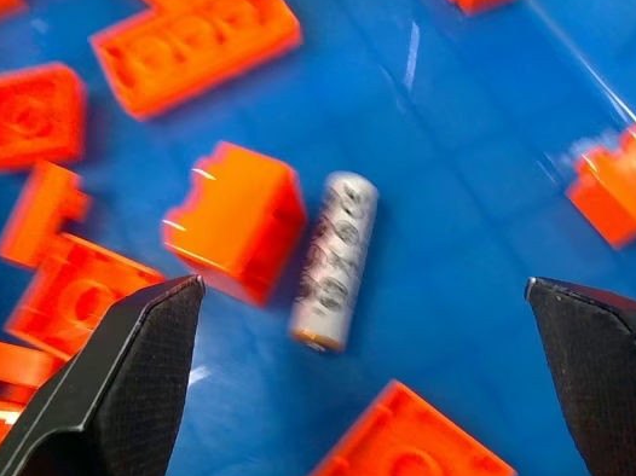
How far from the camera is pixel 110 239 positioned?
144 mm

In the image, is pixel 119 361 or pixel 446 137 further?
pixel 446 137

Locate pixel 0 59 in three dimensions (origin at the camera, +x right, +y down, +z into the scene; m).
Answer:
(-0.122, -0.069, 0.178)

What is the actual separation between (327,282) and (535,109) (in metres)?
0.091

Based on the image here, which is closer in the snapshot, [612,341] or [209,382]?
[612,341]

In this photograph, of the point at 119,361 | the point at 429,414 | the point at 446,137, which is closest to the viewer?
the point at 119,361

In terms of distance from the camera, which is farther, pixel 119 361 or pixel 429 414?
pixel 429 414

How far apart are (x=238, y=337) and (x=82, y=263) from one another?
0.162 ft

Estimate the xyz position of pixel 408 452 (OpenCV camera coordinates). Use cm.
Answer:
(2.0, 4.9, 10.7)

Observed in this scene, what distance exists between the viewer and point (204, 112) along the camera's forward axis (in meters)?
0.161

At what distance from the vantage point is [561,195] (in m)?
0.143

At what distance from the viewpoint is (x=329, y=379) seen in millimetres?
124

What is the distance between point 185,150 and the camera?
0.511ft

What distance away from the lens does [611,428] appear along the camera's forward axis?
2.94 inches

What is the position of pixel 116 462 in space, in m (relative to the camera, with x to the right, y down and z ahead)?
(-0.026, 0.029, 0.059)

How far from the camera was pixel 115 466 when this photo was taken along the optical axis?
59 millimetres

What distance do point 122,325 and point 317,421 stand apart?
0.218ft

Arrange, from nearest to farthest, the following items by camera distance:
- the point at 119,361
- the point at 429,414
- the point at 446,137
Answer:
1. the point at 119,361
2. the point at 429,414
3. the point at 446,137

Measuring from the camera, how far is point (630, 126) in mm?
151

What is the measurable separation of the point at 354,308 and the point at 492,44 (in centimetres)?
10.6

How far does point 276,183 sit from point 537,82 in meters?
0.100

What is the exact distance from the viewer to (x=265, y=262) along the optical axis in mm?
125
